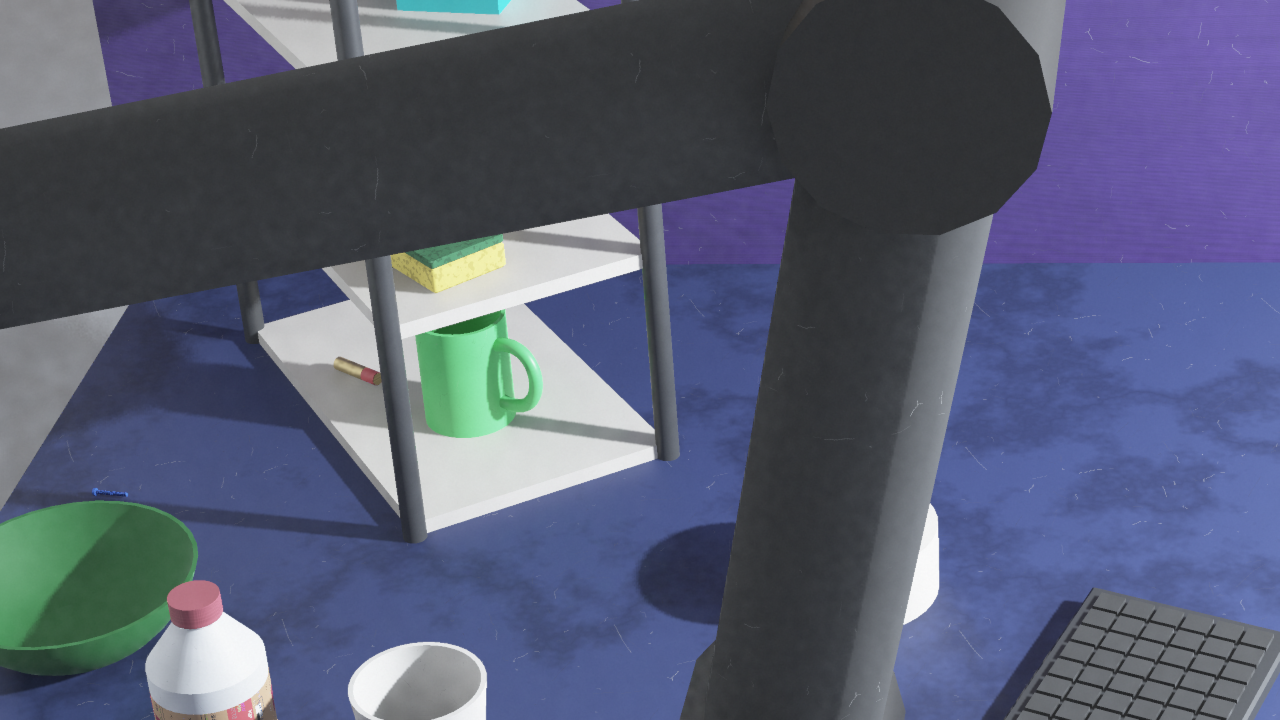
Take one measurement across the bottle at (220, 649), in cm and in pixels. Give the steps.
Physical size ≈ 6.4 cm
Endpoints: (152, 649), (264, 649)
Size in the image = 264 - 152 = 112 px
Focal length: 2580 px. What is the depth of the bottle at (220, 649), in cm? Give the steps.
Depth = focal length · physical size / size in the image = 2580 · 6.4 / 112 = 147.4 cm
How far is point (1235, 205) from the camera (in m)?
2.014
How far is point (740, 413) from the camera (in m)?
1.885
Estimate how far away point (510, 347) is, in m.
1.826
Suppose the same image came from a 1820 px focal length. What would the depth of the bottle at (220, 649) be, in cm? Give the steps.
Depth = focal length · physical size / size in the image = 1820 · 6.4 / 112 = 104.0 cm
